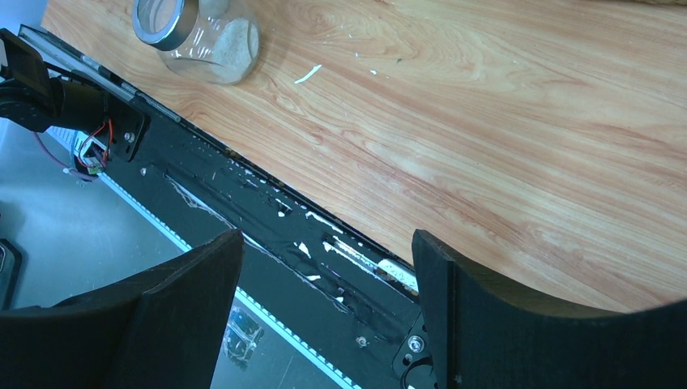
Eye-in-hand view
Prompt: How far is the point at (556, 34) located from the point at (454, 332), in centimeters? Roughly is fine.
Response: 27 cm

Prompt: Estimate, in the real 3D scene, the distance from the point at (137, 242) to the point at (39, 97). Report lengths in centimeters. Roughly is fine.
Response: 20 cm

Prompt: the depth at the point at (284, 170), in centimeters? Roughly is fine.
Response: 36 cm

